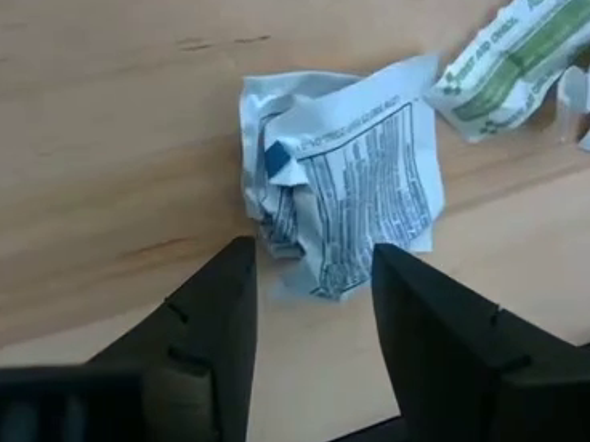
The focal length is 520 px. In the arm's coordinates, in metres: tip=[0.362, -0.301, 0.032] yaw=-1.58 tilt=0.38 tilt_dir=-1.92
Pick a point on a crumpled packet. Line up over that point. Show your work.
Crumpled packet: pixel (342, 176)
Spot straight below the gripper: (319, 260)
Error right in the image ≈ 0.005 m
Error up in the image ≈ 0.019 m
Image right, in the arm's axes = (cos(yaw), sin(yaw)) = (cos(-1.58), sin(-1.58)) = (-0.009, -1.000)
Image up, in the arm's axes = (-sin(yaw), cos(yaw)) = (1.000, -0.009)
Move = error right * image right + error up * image up = 0.005 * (-0.009, -1.000) + 0.019 * (1.000, -0.009) = (0.019, -0.005) m
Target = tip + move = (0.362, -0.301) + (0.019, -0.005) = (0.381, -0.306) m
Length of the move = sqrt(0.019^2 + (-0.005)^2) = 0.01965 m
Lined up to begin with (within 0.02 m)? 0.01965 < 0.02, so yes
